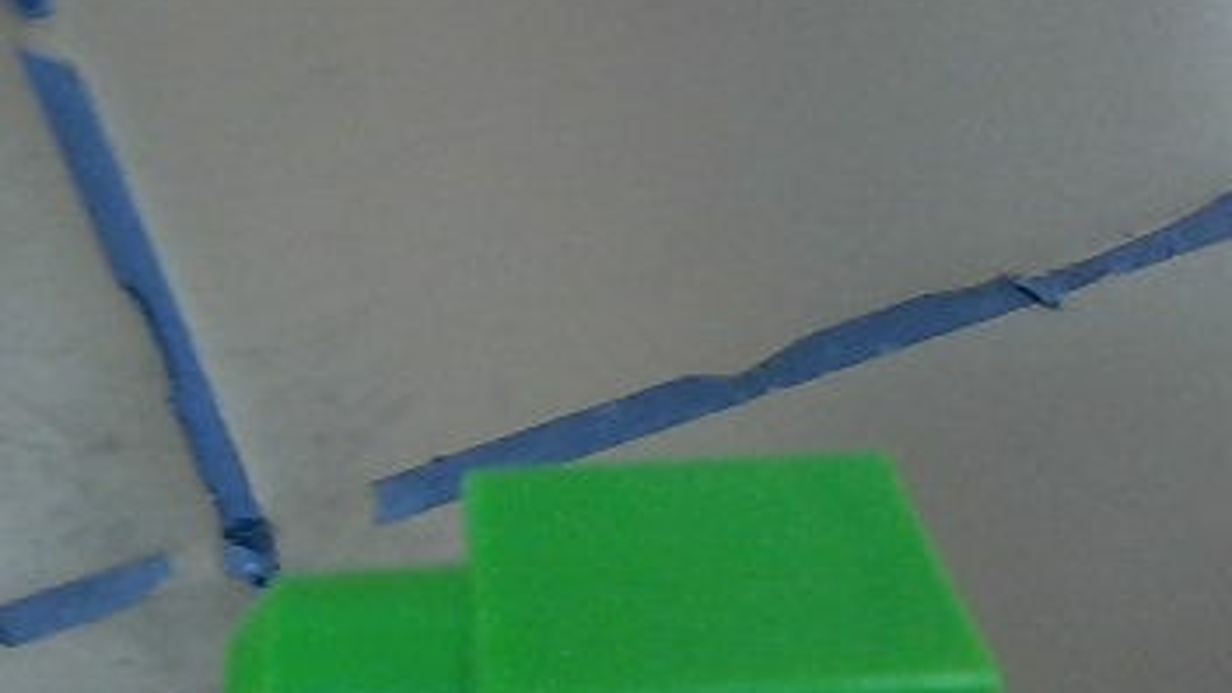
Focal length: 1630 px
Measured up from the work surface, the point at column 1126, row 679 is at 0.0 cm.
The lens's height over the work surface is 32.4 cm.
